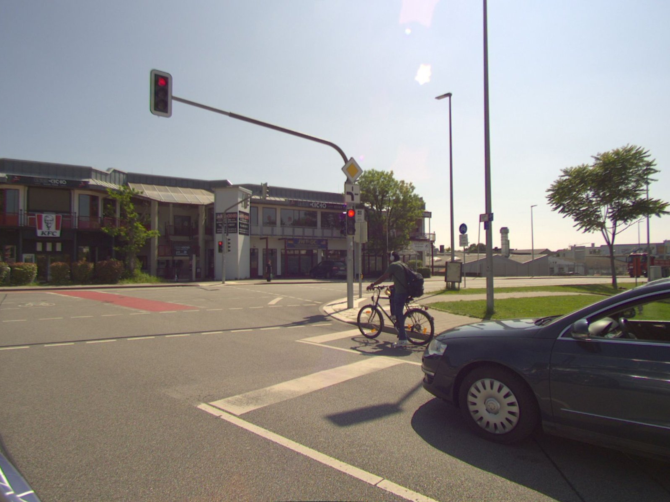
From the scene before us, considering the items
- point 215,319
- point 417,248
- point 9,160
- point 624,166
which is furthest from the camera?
point 417,248

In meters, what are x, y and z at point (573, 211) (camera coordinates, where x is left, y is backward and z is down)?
(-16.51, -29.42, -2.68)

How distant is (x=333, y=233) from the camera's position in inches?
1695

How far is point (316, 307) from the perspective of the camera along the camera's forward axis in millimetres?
14059

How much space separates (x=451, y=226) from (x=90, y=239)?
90.6ft

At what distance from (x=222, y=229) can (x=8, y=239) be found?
15278 millimetres

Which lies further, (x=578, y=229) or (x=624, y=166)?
(x=578, y=229)

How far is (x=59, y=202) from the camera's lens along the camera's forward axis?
3102cm

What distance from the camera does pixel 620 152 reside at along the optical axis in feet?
85.6

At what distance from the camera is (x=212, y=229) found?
4066cm

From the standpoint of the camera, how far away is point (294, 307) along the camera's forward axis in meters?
13.9

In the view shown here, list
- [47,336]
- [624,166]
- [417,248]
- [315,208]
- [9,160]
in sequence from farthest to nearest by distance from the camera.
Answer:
[417,248] → [315,208] → [9,160] → [624,166] → [47,336]

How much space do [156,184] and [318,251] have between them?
17.0 m

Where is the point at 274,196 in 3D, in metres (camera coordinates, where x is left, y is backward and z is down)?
(6.04, -41.14, -5.21)

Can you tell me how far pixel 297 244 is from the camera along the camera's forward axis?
134 ft

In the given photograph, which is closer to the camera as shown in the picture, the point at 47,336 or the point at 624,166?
the point at 47,336

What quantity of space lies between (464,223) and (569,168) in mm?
10271

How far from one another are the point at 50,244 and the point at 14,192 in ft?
17.3

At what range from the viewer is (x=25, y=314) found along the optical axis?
36.9ft

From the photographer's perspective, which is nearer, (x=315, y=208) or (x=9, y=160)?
(x=9, y=160)

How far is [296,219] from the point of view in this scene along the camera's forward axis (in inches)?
1962

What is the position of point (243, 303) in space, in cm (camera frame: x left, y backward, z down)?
(334, -1504, 183)

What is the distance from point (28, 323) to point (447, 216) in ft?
64.8
